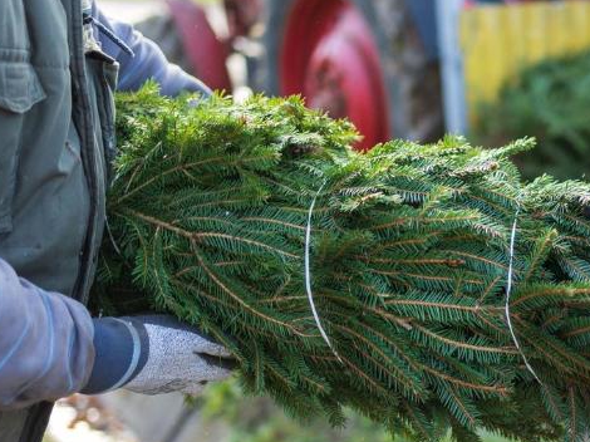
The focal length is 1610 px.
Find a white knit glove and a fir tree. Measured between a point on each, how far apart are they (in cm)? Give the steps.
White knit glove: at (177, 358), depth ≈ 226.8 cm
Fir tree: at (372, 273), depth ≈ 233.5 cm
Gap across the image ≈ 29.6 cm
Depth gap = 233.5 - 226.8 = 6.7 cm
Distance = √(gap across the image² + depth gap²) = √(29.6² + 6.7²) = 30.3 cm
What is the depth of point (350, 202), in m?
2.313
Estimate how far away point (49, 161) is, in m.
2.174
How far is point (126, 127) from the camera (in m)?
2.502
